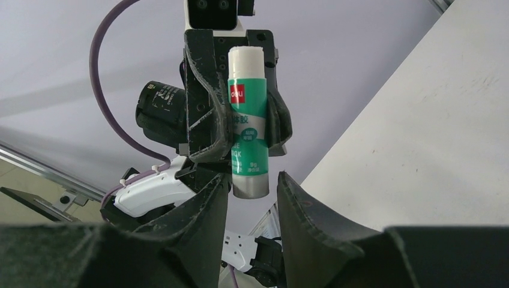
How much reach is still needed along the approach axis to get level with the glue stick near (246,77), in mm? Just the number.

23

